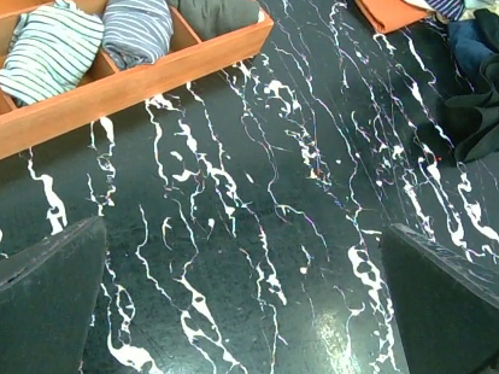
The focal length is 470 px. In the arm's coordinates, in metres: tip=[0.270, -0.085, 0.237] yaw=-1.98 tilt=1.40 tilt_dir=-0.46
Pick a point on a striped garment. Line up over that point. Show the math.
Striped garment: at (54, 40)
Going straight down, the gripper lands at: (141, 348)
Error right in the image: about -0.101 m
Error up in the image: about 0.205 m
Image right, in the arm's axes = (cos(yaw), sin(yaw)) = (cos(-1.98), sin(-1.98)) = (-0.398, -0.917)
Image up, in the arm's axes = (-sin(yaw), cos(yaw)) = (0.917, -0.398)
Move = error right * image right + error up * image up = -0.101 * (-0.398, -0.917) + 0.205 * (0.917, -0.398) = (0.228, 0.011) m
Goal = tip + move = (0.270, -0.085) + (0.228, 0.011) = (0.498, -0.074) m
Distance to move = sqrt(0.228^2 + 0.011^2) = 0.228 m
Lined up before moving (within 0.02 m)? 0.228 >= 0.02, so no
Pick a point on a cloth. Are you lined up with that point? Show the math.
Cloth: at (135, 17)
Going straight down, the gripper lands at: (141, 348)
Error right in the image: about -0.047 m
Error up in the image: about 0.253 m
Image right, in the arm's axes = (cos(yaw), sin(yaw)) = (cos(-1.98), sin(-1.98)) = (-0.398, -0.917)
Image up, in the arm's axes = (-sin(yaw), cos(yaw)) = (0.917, -0.398)
Move = error right * image right + error up * image up = -0.047 * (-0.398, -0.917) + 0.253 * (0.917, -0.398) = (0.251, -0.058) m
Goal = tip + move = (0.270, -0.085) + (0.251, -0.058) = (0.521, -0.143) m
Distance to move = sqrt(0.251^2 + (-0.058)^2) = 0.258 m
Lined up (within 0.02 m)? 0.258 >= 0.02, so no
